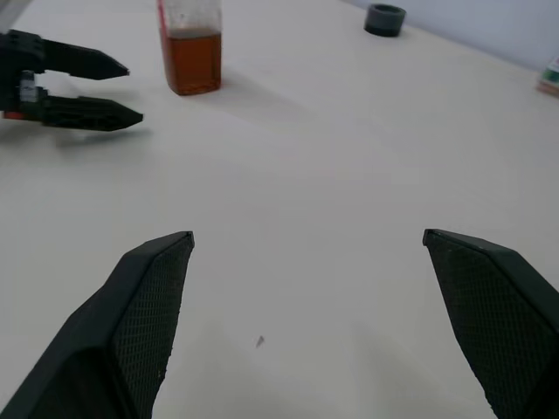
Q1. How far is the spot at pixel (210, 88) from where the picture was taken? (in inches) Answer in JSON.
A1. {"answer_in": 15.0}

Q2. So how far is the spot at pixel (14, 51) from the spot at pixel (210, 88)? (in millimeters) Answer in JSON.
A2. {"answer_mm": 177}

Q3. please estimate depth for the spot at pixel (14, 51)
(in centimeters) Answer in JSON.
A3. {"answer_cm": 25.8}

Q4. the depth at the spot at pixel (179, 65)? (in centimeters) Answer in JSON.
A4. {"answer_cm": 34.5}

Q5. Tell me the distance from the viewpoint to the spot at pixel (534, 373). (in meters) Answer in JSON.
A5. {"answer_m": 0.061}

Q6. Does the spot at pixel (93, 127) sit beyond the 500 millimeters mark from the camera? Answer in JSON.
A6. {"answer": false}

